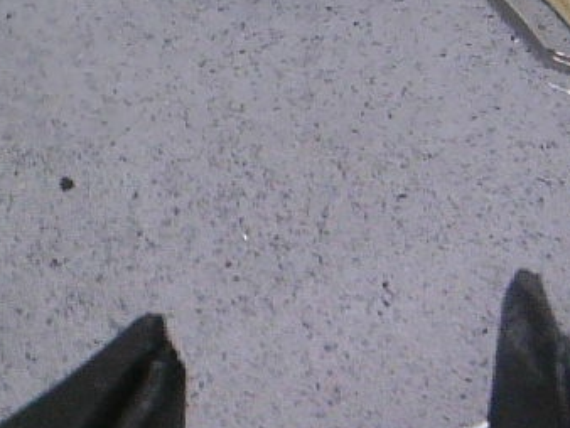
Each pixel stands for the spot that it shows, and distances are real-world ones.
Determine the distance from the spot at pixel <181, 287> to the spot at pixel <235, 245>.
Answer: 2.6 centimetres.
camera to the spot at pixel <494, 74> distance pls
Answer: 35.6 centimetres.
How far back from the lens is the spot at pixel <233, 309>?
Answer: 30.6 centimetres.
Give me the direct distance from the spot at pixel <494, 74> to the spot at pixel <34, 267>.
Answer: 20.7 centimetres.
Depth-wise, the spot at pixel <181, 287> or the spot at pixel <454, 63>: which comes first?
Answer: The spot at pixel <181, 287>.
